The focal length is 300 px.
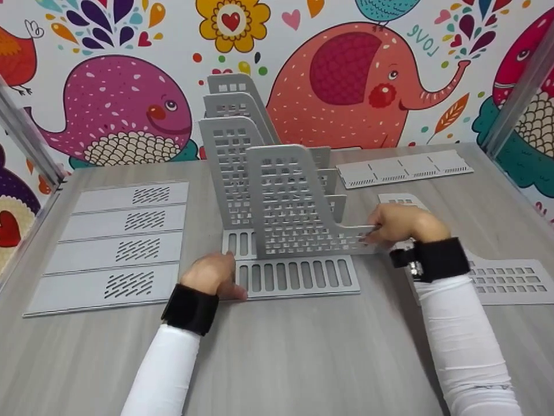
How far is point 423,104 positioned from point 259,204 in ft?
1.764

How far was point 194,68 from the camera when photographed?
0.645 metres

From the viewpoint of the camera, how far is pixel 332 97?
0.722m

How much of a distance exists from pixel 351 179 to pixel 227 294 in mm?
414

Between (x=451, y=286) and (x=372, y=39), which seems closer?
(x=451, y=286)

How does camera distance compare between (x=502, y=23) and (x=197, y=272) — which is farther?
(x=502, y=23)

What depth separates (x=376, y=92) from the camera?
28.40 inches

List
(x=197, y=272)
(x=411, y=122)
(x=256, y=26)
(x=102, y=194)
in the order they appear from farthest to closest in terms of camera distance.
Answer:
(x=411, y=122) → (x=102, y=194) → (x=256, y=26) → (x=197, y=272)

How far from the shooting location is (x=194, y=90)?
67.6 cm

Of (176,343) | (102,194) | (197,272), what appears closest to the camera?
(176,343)

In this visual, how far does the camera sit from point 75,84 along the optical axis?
648 millimetres

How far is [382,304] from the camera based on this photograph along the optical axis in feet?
1.758

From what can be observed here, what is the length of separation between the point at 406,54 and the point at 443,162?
0.933 feet

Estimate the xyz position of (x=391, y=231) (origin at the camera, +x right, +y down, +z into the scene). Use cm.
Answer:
(18.4, 3.7, 49.0)

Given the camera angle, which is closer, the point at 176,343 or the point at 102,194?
the point at 176,343

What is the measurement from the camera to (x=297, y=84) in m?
0.691

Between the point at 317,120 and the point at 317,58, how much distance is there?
5.95 inches

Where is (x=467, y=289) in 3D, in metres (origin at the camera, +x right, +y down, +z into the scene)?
(0.259, 0.110, 0.422)

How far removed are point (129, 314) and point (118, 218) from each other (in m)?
0.241

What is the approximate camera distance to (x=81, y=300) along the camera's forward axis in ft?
1.779

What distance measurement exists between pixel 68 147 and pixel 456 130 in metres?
1.032

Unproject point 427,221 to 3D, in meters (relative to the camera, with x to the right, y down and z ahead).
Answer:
(0.222, 0.019, 0.453)

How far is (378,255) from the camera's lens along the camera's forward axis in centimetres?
60.3
